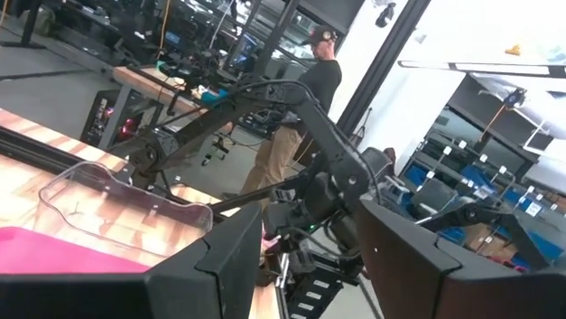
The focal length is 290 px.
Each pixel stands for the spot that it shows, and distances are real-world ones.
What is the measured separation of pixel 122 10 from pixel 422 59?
4.208 meters

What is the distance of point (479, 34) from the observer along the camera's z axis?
3037 mm

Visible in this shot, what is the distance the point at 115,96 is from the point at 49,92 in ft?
4.608

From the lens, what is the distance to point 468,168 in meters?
4.647

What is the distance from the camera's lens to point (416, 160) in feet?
15.919

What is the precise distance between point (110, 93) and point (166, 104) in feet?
3.062

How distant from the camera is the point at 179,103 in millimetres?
1852

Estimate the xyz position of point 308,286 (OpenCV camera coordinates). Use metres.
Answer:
(0.070, 0.351, 0.800)

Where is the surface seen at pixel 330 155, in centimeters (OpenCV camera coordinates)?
(8.7, -0.7, 52.8)

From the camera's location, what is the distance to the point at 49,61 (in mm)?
4088

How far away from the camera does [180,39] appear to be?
14.207 ft

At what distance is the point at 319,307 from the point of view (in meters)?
0.827

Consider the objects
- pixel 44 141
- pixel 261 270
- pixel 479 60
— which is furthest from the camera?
pixel 479 60

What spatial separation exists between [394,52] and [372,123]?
4.231 m

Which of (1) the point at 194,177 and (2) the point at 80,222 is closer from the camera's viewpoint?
(2) the point at 80,222

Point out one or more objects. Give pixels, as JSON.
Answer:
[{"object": "person", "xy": [324, 79]}]

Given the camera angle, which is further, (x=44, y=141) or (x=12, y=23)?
(x=12, y=23)

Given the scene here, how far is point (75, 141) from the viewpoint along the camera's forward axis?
78.4 cm
